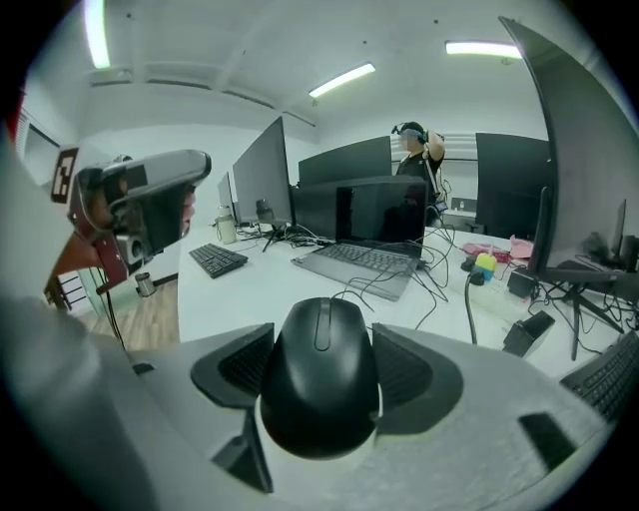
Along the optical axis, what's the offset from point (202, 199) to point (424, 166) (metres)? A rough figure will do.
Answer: -0.99 meters
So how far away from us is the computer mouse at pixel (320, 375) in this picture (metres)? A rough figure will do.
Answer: 0.06 meters
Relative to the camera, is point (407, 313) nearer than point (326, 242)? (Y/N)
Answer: Y
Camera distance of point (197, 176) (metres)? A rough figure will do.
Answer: 0.10 meters
